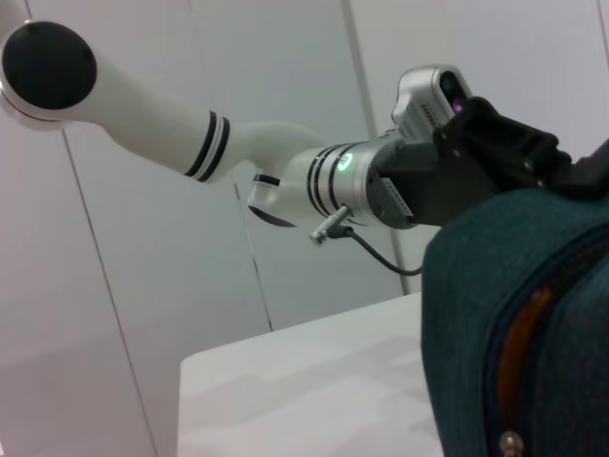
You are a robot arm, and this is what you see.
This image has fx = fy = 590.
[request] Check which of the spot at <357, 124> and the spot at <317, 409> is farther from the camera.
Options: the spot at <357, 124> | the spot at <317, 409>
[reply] the spot at <357, 124>
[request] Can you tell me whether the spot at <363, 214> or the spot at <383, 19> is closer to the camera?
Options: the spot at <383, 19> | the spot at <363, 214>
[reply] the spot at <363, 214>
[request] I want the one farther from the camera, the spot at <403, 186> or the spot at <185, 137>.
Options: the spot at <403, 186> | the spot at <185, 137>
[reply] the spot at <185, 137>
